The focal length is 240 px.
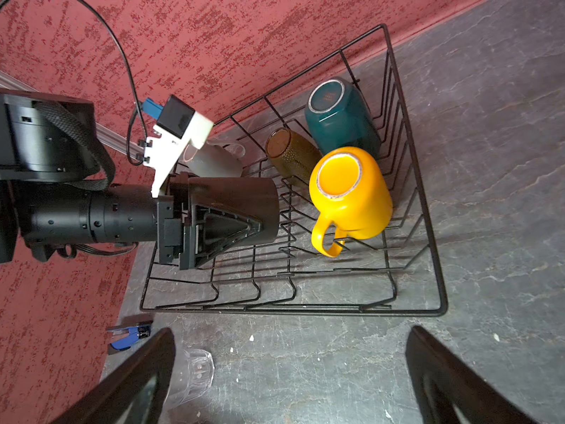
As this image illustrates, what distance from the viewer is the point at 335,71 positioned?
49.0 cm

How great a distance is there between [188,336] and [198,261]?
1.142 ft

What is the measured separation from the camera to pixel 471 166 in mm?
294

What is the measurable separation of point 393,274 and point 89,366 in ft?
2.75

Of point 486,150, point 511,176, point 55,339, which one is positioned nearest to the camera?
point 511,176

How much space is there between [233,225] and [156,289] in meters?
0.49

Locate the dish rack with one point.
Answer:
(318,311)

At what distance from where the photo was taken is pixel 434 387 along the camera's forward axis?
0.08 metres

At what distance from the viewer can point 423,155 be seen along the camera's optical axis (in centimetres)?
33.3

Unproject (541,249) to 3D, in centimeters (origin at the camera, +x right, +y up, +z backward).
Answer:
(26.3, -3.6, -23.7)

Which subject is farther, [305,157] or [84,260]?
[84,260]

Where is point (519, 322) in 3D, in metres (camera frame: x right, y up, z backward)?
(0.233, -0.102, -0.231)

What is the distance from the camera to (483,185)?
0.922 feet

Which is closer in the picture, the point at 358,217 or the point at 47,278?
the point at 358,217

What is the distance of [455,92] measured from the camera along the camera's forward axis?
1.092 feet

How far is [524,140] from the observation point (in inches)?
10.65

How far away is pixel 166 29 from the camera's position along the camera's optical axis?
453 mm

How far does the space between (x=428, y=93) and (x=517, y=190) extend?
7.12 inches
